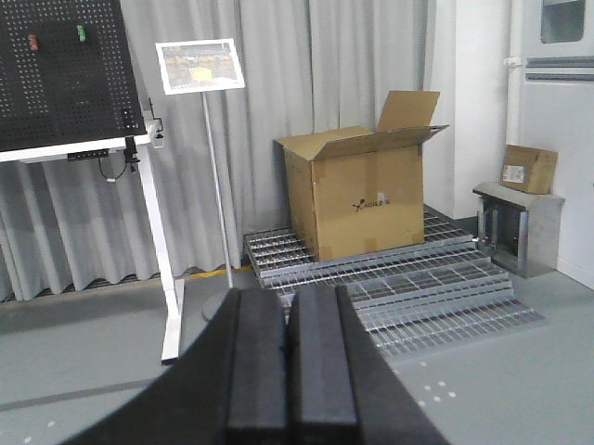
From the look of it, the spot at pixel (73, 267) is 223cm from the camera.
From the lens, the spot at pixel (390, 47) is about 230cm away.
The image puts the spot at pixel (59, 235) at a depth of 222cm.
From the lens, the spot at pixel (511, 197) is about 206cm away.
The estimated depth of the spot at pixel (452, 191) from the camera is 251cm.
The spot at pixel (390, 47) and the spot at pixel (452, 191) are 84cm apart.
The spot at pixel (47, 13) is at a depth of 138cm.
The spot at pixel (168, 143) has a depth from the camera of 220cm.
